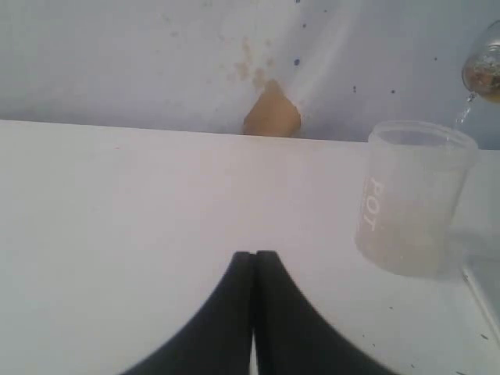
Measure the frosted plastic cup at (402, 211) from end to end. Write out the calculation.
Real span ≈ 15.5 cm
Edge pixels: (384, 269), (430, 123)
Span in pixels = √((430 - 384)² + (269 - 123)²) = 153 px
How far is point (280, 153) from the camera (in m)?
0.618
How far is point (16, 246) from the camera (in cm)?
40.3
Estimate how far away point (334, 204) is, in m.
0.499
